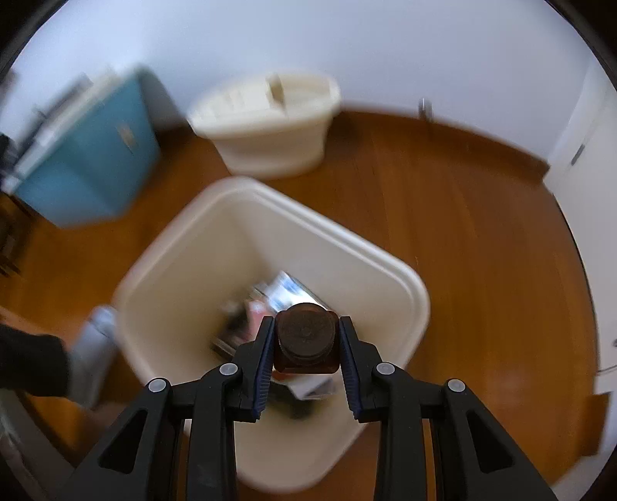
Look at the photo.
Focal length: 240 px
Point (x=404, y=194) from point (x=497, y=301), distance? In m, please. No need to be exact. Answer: 0.35 metres
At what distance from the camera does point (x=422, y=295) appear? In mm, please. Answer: The camera is 178 millimetres from point (x=422, y=295).
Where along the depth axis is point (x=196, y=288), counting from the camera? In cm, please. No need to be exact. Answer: Roughly 28 centimetres from the viewpoint.
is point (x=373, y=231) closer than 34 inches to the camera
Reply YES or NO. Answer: YES
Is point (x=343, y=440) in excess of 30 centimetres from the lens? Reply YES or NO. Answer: NO
